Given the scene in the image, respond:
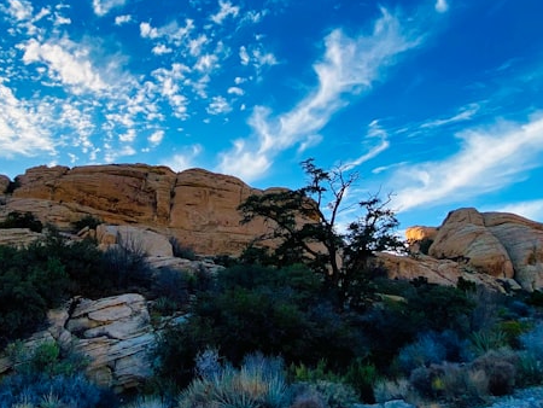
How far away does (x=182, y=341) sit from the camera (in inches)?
460

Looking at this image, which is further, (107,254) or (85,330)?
(107,254)

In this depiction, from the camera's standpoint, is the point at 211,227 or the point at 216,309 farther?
the point at 211,227

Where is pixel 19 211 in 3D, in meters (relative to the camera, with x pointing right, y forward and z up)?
(-14.49, 26.55, -0.54)

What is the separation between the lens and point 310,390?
8744mm

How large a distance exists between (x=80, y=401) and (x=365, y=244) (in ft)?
41.9

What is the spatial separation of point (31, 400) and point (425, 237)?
5301 cm

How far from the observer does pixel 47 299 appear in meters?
13.2

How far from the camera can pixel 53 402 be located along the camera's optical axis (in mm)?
8298

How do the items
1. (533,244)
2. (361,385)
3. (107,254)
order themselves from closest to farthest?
(361,385) → (107,254) → (533,244)

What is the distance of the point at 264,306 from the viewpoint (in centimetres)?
1266

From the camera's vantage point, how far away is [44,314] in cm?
1264

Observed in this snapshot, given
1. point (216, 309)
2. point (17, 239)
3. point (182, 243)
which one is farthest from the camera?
point (182, 243)

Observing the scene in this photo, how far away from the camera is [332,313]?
50.0 ft

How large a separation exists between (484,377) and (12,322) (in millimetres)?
9929

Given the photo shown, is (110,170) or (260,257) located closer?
(260,257)

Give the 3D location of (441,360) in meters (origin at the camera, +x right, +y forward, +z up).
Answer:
(3.49, 12.39, -3.31)

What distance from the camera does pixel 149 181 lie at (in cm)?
4095

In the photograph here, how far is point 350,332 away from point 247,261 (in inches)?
452

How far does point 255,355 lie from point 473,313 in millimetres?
8648

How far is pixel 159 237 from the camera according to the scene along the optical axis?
27280 mm

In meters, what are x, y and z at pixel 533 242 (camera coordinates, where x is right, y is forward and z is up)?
(21.57, 48.39, -2.76)

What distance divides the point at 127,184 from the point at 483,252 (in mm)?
30090
